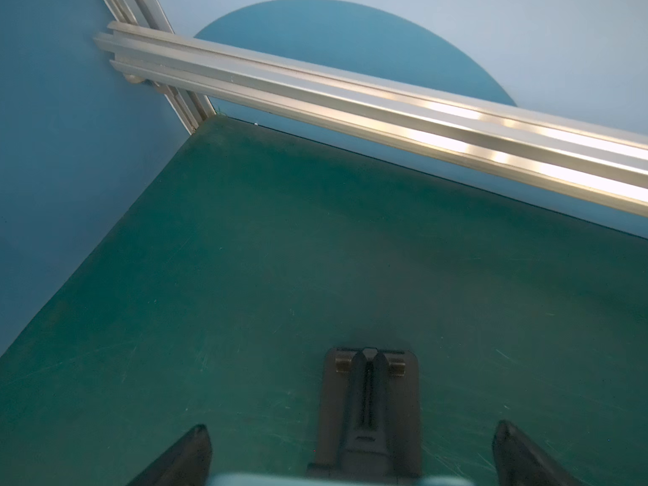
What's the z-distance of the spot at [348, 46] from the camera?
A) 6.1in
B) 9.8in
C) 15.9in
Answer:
B)
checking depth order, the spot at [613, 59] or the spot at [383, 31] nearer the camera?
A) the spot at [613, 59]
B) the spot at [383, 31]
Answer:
A)
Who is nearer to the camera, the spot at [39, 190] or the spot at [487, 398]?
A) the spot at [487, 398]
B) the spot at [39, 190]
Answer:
A)
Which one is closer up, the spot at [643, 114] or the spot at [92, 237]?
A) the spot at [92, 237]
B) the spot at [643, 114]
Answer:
B)
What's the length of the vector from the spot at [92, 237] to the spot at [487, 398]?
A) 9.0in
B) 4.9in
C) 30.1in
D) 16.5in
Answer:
D)
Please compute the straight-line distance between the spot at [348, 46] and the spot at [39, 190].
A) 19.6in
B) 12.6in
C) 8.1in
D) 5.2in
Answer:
B)
